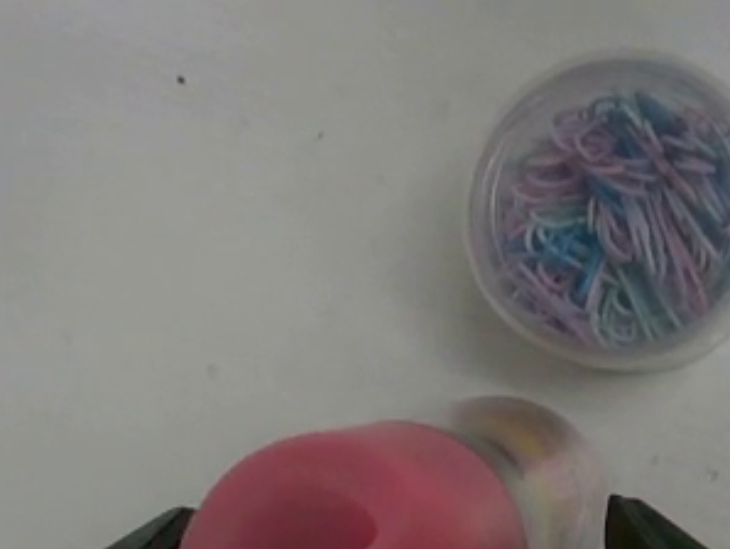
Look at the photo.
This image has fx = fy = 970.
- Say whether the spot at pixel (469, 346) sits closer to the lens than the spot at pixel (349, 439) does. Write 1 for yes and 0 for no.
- 0
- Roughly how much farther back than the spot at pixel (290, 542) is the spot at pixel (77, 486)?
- by 16.4 cm
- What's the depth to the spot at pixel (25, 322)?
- Looks like 28.9 cm.
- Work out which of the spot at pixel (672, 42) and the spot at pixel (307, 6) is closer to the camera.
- It's the spot at pixel (672, 42).
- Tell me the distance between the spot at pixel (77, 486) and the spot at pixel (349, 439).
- Straight line: 17.8 cm.
